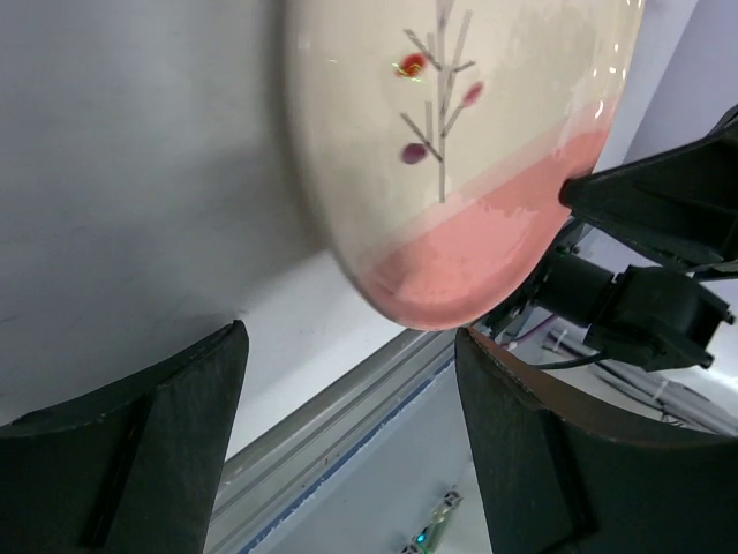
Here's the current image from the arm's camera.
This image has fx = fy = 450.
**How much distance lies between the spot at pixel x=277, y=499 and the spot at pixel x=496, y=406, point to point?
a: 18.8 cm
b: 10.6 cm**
a: 18.8 cm

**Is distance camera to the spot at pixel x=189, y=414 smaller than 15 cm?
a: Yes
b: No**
a: Yes

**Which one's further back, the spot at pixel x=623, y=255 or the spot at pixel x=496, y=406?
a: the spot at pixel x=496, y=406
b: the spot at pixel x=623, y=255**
b: the spot at pixel x=623, y=255

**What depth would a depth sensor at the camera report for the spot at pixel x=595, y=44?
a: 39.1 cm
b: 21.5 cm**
b: 21.5 cm

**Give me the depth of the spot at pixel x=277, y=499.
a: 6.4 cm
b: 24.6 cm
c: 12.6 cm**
b: 24.6 cm

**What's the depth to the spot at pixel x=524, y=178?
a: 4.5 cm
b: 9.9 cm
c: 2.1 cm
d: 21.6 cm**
d: 21.6 cm

